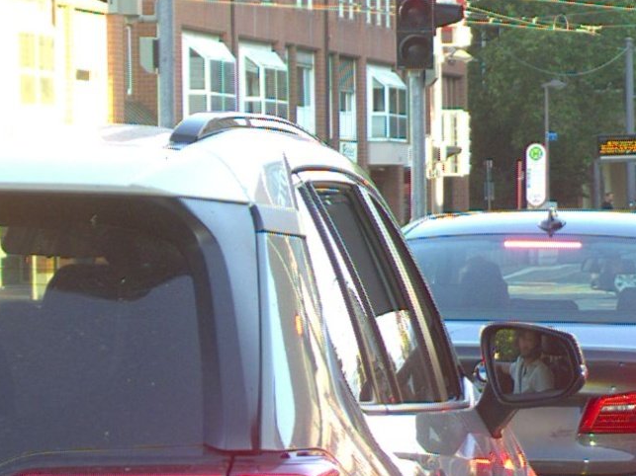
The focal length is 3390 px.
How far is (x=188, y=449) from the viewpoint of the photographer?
14.4 ft

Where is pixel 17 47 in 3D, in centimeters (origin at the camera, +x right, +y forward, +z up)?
(-651, 7420, 411)

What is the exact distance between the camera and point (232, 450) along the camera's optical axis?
4.25 meters

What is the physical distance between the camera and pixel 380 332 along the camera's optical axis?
5520 millimetres

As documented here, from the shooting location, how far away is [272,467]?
14.4ft

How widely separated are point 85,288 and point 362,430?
1.59 feet

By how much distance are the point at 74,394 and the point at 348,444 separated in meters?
0.44

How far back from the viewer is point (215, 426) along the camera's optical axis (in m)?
4.44

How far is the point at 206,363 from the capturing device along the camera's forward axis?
449cm

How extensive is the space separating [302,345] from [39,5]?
71.1 m

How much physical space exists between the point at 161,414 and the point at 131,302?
212 millimetres

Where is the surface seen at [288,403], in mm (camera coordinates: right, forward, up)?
(-40, 4562, -221)

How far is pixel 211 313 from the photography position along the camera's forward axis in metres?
4.56

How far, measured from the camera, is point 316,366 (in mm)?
4571

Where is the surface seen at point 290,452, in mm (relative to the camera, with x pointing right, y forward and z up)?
(-36, 4301, -270)

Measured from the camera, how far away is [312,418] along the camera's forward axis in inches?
178

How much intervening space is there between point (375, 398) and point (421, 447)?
24 cm
